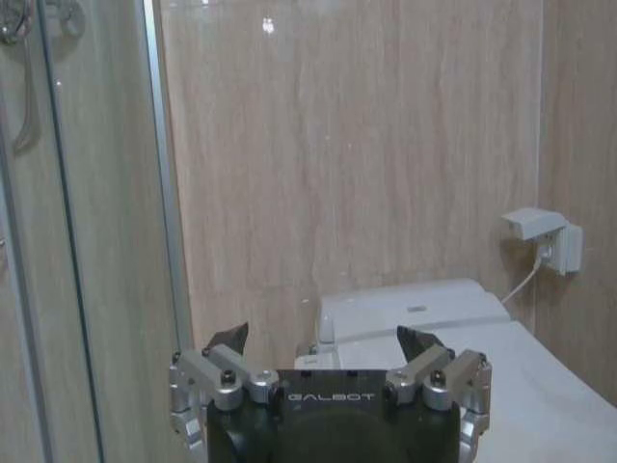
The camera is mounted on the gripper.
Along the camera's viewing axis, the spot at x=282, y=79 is 0.851 metres out.
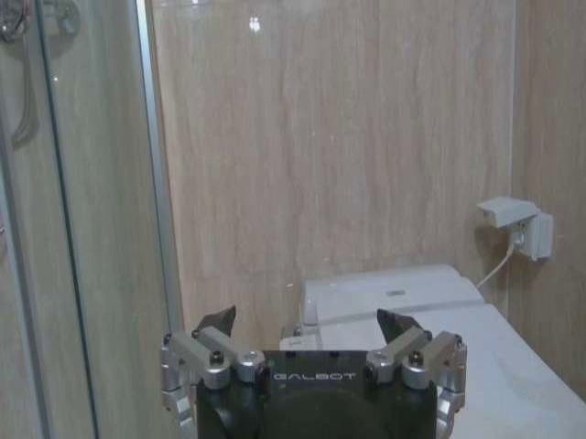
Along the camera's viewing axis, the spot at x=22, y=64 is 0.847 metres out.
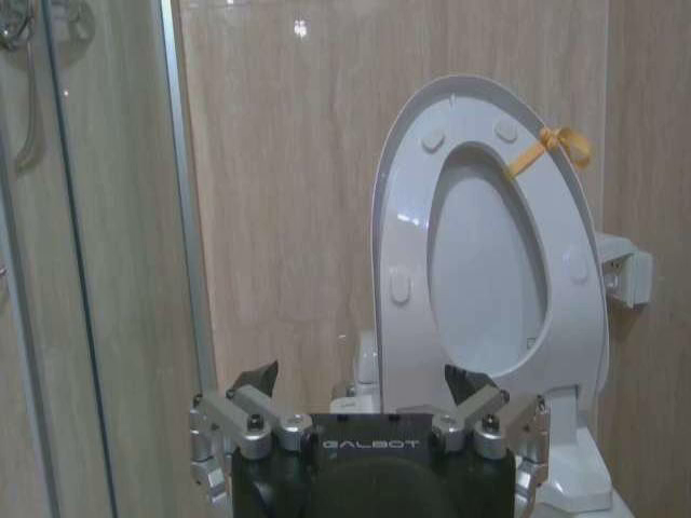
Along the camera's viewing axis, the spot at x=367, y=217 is 0.887 metres out.
